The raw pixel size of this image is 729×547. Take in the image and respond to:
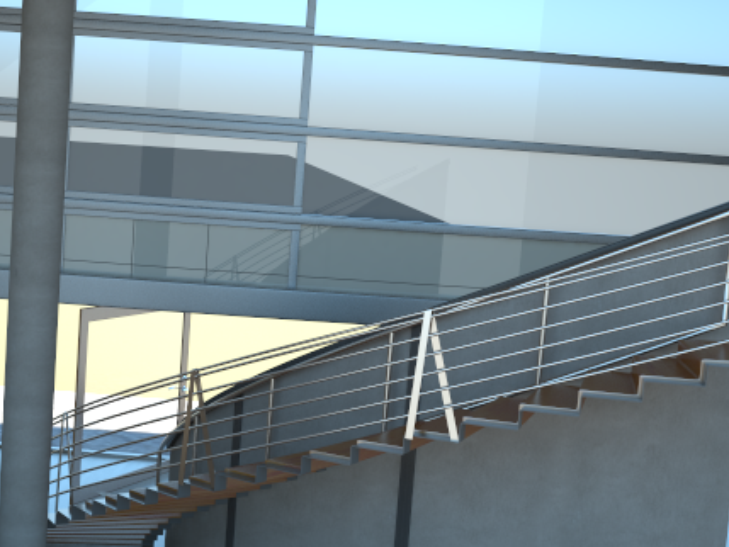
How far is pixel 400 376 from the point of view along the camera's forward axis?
35.2 ft

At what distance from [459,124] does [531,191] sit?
100 cm

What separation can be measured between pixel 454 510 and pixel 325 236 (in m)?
5.19

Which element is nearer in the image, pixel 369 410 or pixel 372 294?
pixel 369 410

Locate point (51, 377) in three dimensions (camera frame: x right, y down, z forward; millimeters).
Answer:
(-2378, 794, 11320)

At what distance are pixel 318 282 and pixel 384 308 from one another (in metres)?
0.74

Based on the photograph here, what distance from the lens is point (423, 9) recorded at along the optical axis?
1513 centimetres

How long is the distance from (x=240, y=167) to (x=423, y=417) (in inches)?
205

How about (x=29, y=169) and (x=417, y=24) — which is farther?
(x=417, y=24)

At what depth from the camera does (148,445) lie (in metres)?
16.2

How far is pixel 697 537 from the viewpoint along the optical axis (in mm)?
10249

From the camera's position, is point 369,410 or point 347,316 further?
point 347,316

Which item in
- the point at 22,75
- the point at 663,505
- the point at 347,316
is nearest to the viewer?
the point at 663,505

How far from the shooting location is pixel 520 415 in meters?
9.10

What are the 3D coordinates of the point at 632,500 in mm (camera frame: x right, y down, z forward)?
(1808, 1535, 10252)

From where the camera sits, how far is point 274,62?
15.0m

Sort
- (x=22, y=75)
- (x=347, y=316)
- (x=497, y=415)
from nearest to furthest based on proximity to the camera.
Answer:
1. (x=497, y=415)
2. (x=22, y=75)
3. (x=347, y=316)

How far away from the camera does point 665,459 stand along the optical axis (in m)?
10.2

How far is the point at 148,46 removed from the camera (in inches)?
589

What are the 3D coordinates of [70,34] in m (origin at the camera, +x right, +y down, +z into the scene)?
(-2.18, -1.77, 11.12)

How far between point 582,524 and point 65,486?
6981 millimetres

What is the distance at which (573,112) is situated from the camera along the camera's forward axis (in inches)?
608

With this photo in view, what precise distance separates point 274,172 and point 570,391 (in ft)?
19.9
